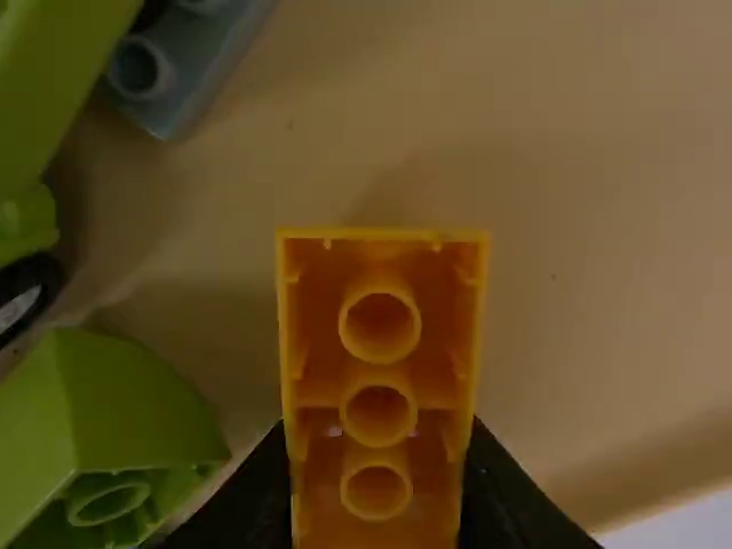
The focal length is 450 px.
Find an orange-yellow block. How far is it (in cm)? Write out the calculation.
Pixel: (380, 303)
Edge pixels: (281, 388), (475, 388)
Span in the image = 475 - 281 = 194 px
Real span ≈ 3.2 cm
Depth = focal length · real span / span in the image = 450 · 3.2 / 194 = 7.4 cm
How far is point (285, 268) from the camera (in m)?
0.070
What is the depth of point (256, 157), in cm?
8.6
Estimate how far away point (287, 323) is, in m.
0.071
